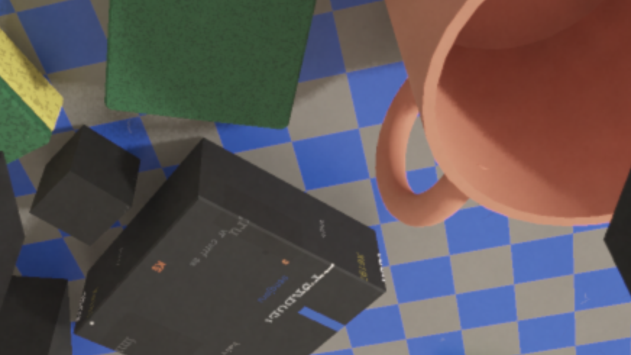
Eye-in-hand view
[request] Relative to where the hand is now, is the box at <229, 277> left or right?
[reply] left
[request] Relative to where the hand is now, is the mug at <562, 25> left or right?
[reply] right
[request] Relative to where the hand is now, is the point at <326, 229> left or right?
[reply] right
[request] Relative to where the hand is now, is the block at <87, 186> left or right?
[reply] left
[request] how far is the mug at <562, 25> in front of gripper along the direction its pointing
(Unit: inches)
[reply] 5.2
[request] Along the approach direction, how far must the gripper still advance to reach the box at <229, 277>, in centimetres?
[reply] 9.6
